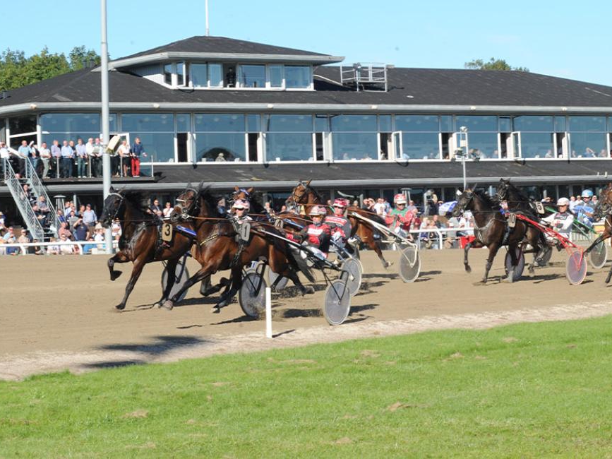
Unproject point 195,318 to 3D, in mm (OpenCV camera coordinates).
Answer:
(-1628, 1304, 19213)

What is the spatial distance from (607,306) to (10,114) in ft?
82.2

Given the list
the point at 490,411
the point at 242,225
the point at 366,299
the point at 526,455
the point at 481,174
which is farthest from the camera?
the point at 481,174

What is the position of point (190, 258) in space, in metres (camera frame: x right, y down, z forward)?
(-2.76, 0.70, 31.37)

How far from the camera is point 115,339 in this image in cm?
1663

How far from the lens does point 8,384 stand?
12749 mm

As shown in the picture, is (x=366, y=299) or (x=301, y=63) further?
(x=301, y=63)

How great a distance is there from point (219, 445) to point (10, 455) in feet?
4.86

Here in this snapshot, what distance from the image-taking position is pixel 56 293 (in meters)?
23.2

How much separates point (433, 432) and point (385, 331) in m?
7.49

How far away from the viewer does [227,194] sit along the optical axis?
41.0 metres

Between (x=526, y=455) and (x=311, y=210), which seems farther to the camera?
(x=311, y=210)

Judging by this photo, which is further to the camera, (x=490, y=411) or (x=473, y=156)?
(x=473, y=156)

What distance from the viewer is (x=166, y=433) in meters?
10.1

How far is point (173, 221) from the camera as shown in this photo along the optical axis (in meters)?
19.7

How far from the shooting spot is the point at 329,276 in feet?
75.9

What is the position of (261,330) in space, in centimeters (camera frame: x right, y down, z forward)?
(-60, 137, 1769)

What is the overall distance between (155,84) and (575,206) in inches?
612

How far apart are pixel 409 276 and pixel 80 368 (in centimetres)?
1215

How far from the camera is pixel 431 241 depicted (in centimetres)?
3717

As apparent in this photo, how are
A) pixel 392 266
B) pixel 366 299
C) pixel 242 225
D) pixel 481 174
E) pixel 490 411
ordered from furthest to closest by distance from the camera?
1. pixel 481 174
2. pixel 392 266
3. pixel 366 299
4. pixel 242 225
5. pixel 490 411

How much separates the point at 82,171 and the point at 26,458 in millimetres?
29717

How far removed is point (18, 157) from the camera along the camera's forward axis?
122ft
